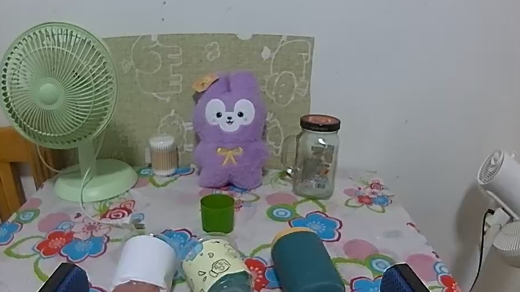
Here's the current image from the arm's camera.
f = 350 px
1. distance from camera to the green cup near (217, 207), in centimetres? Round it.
54 centimetres.
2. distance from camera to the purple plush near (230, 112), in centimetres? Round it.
64 centimetres.
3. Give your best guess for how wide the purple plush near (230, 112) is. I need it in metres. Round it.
0.13 metres.
